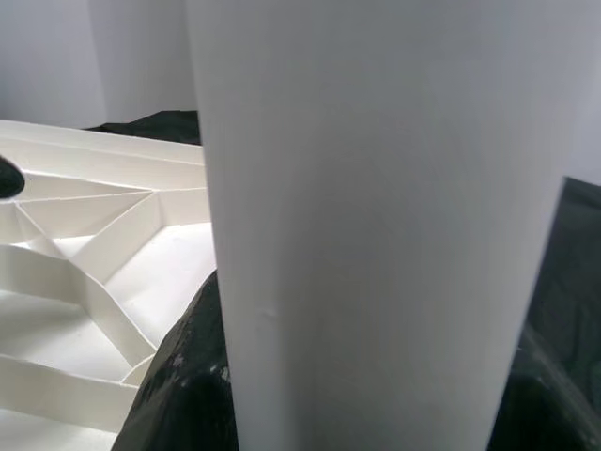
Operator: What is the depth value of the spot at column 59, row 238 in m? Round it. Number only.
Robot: 0.33
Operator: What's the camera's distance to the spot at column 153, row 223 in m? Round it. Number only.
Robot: 0.36
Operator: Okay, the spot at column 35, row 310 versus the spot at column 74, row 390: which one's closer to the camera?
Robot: spot at column 74, row 390
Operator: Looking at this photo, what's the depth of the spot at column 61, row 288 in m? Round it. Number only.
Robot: 0.27
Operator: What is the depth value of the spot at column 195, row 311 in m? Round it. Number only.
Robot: 0.07
